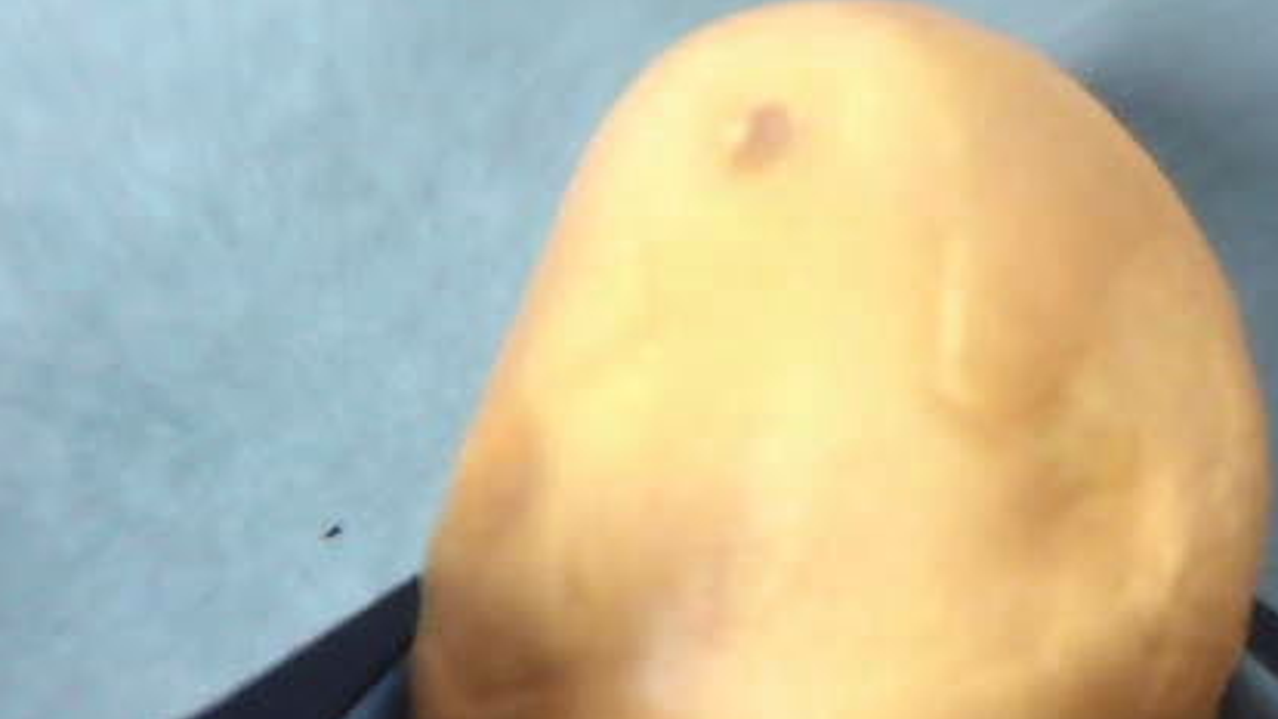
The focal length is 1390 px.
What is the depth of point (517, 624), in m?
0.085
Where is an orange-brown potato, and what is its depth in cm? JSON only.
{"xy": [844, 535], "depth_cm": 7.9}
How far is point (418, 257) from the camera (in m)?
0.201
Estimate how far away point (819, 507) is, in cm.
7.9
